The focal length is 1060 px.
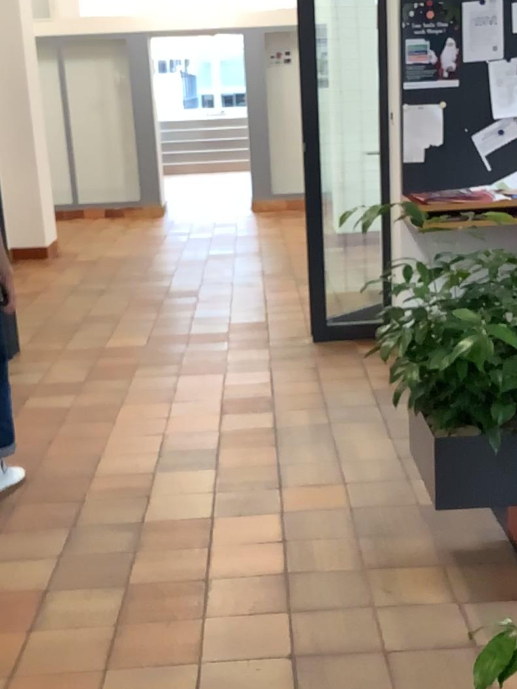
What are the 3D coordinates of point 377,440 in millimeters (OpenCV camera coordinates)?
(508, 413, 4497)

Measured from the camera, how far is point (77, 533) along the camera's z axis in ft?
12.1

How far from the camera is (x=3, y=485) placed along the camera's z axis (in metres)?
4.08

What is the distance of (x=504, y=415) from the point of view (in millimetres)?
2826

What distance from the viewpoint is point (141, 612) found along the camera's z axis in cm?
311

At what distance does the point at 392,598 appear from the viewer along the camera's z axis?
3121 mm

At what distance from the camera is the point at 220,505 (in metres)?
3.89

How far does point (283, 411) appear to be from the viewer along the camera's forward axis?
492 centimetres

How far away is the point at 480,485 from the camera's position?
2962 mm

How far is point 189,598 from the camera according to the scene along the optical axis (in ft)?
10.5
